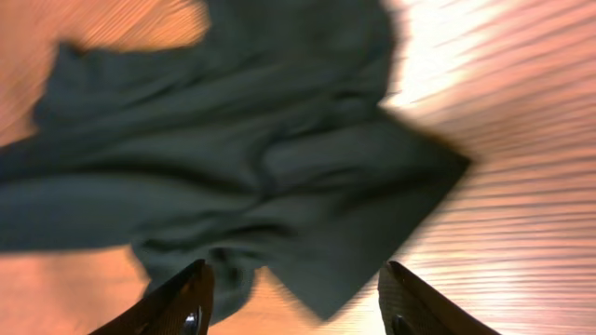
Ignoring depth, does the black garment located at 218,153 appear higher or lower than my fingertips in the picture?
In the picture, the black garment located at 218,153 appears higher than the fingertips.

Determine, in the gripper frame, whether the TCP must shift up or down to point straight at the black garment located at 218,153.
It's down in the gripper's frame.

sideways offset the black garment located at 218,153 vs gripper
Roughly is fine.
It comes to 8 cm to the left.

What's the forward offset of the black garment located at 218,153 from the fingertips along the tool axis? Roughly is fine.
20 cm from the fingertips.

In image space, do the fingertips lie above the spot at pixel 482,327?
Yes.

